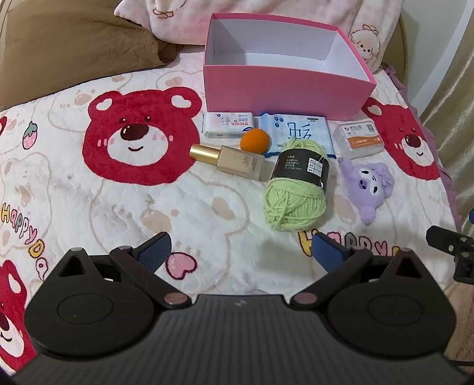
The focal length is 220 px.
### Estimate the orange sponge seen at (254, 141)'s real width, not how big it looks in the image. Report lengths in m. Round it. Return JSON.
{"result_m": 0.05}

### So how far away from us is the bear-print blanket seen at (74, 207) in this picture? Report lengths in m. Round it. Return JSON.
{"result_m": 0.27}

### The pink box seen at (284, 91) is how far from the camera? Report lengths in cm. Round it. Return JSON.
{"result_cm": 32}

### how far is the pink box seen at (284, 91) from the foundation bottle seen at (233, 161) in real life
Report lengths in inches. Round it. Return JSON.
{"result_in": 5}

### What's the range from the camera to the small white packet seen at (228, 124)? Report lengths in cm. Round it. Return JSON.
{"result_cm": 34}

